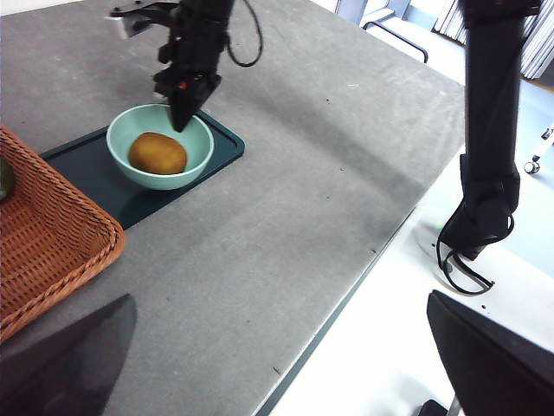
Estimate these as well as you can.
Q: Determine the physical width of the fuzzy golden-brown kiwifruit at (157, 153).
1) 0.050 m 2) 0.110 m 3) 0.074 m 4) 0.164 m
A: 3)
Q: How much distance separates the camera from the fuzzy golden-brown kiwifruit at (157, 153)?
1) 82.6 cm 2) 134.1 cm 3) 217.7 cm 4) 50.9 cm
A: 4)
